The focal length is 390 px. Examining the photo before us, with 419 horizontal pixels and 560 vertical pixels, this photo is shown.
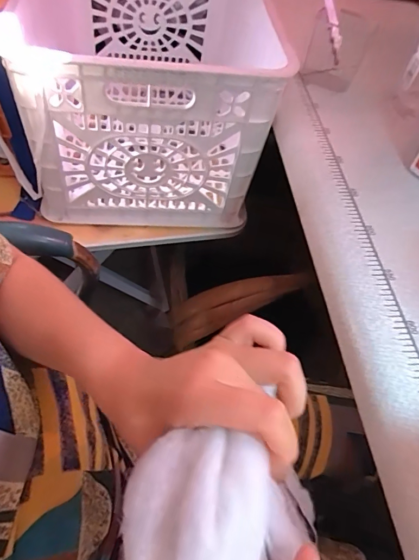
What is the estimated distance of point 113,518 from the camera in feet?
1.16

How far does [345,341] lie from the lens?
344mm

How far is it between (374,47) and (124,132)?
1.124 ft

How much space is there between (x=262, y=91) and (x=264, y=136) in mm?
67

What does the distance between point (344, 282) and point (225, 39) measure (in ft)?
2.17

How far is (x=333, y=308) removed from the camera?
362 millimetres

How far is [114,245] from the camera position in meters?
0.60

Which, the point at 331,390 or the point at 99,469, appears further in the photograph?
the point at 331,390

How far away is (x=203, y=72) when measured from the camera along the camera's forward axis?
0.41 metres

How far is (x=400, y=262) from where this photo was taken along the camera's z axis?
36.3 centimetres

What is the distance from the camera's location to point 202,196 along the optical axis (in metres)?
0.60

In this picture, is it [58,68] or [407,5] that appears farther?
[407,5]

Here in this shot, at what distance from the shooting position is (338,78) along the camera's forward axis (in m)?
0.52

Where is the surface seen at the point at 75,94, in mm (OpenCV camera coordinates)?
(-154, -212, 425)

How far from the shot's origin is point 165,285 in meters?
1.12

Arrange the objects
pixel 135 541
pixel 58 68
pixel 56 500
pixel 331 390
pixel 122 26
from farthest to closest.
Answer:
pixel 122 26, pixel 331 390, pixel 58 68, pixel 56 500, pixel 135 541

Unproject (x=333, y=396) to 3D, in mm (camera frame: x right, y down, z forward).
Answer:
(138, 130, 453)

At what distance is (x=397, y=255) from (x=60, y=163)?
42.4cm

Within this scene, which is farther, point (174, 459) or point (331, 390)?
point (331, 390)

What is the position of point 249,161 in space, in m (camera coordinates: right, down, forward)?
(0.056, -0.168, 0.543)

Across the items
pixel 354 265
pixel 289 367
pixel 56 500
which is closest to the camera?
pixel 289 367

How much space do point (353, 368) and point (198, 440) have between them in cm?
18.1

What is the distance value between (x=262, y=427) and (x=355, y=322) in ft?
0.58
